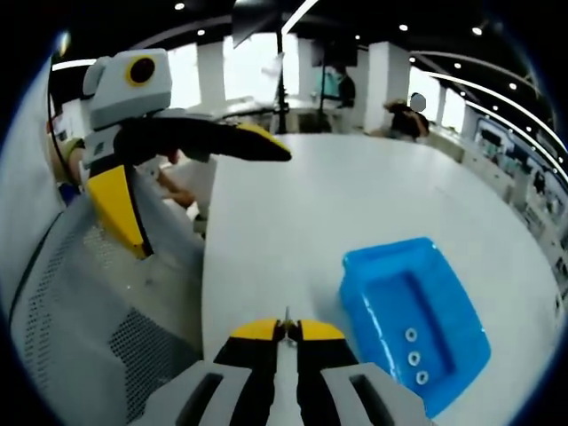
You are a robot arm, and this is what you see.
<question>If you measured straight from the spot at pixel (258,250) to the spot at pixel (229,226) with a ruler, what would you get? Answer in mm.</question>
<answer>The distance is about 67 mm.</answer>
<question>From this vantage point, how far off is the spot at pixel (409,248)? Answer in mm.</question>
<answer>It's about 175 mm away.</answer>
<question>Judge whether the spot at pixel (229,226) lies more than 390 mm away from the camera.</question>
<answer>no</answer>
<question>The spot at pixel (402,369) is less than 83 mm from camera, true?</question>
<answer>no</answer>
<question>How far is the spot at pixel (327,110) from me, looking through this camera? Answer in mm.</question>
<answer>It's 1750 mm away.</answer>
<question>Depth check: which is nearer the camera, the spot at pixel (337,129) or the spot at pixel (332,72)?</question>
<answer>the spot at pixel (332,72)</answer>
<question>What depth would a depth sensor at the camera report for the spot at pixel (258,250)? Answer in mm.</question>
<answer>It's about 235 mm away.</answer>
